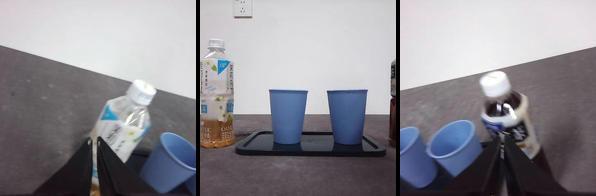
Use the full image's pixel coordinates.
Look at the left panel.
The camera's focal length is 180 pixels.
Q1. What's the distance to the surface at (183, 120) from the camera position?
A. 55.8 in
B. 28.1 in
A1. B

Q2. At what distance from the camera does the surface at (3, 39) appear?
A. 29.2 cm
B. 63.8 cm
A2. B

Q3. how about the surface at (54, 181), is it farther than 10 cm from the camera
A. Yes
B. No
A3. B

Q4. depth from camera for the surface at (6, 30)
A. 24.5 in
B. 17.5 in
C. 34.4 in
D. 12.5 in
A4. A

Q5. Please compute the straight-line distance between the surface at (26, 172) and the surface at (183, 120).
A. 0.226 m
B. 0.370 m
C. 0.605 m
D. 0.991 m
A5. C

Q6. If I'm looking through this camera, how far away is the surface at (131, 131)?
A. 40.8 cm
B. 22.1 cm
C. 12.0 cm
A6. B

